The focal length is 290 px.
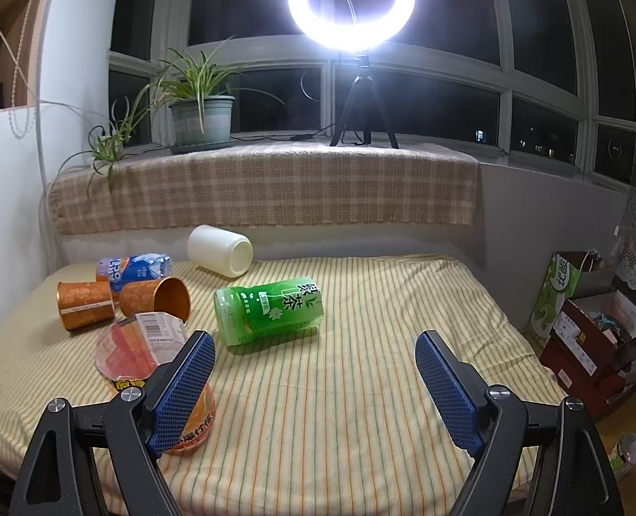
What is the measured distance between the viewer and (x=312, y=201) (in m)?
0.490

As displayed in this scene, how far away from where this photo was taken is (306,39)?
3.086 ft

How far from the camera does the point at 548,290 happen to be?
574 millimetres

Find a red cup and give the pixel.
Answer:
(141, 352)

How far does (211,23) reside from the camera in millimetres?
892

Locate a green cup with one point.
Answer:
(269, 312)

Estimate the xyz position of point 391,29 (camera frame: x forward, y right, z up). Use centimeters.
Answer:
(41.3, 14.1, 43.3)

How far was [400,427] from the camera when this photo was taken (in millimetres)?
216

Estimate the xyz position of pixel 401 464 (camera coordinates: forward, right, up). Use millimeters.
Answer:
(181, 66, -164)

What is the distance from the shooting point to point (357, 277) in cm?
45.4

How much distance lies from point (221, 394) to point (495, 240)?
58.4cm

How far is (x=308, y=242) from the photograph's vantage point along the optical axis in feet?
1.719

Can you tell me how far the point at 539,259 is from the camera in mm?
571

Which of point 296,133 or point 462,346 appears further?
point 296,133

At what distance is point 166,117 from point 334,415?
1.267 m

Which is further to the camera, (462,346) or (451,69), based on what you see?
(451,69)

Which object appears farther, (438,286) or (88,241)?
(88,241)

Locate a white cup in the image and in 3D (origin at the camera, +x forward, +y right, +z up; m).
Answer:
(220, 250), at (0.427, -0.148, 0.011)

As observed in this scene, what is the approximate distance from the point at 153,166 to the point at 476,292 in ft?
1.941

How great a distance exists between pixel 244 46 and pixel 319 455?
1305mm
